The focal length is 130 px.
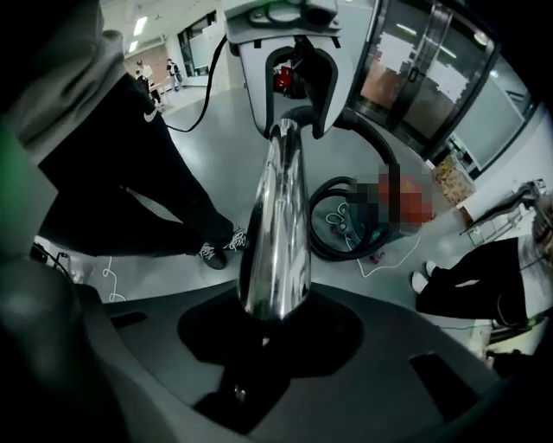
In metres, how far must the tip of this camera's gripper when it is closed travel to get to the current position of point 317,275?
0.666

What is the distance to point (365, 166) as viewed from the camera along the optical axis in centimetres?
107.4

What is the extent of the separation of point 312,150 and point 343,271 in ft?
3.415

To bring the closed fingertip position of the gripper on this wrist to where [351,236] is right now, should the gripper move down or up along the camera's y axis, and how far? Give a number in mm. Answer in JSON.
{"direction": "down", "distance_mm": 68}

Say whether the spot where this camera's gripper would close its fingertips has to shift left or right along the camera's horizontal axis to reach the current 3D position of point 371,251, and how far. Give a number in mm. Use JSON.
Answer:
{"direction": "right", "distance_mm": 442}

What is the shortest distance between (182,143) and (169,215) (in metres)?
0.934

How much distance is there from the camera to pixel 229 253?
70.0 cm

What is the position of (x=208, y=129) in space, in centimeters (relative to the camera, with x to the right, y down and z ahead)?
(-75.5, -102.7, 127.2)

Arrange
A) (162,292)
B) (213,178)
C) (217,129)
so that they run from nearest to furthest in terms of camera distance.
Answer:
(162,292), (213,178), (217,129)

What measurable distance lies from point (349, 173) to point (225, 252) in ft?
3.755

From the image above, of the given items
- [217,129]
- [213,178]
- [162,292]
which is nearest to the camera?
[162,292]

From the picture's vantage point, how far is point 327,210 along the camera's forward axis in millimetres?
844

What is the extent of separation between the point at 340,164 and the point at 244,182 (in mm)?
846

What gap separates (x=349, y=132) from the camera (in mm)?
1353

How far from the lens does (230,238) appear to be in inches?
27.63

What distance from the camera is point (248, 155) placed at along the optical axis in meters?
1.046

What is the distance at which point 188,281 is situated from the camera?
615 millimetres

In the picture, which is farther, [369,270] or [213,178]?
[213,178]

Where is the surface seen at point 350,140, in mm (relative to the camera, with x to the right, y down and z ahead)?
(904, -888, 1261)

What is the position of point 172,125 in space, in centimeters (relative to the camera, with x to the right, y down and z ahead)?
(-148.5, -134.1, 139.8)

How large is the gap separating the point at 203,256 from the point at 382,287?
3.580 ft

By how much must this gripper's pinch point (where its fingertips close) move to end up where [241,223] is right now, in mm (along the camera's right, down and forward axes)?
(-185, -10, 672)

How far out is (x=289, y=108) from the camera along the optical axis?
1598 millimetres

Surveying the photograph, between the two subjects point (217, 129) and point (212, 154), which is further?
point (217, 129)

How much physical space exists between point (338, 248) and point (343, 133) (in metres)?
1.424

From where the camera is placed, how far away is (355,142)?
49.47 inches

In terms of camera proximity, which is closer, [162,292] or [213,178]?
[162,292]
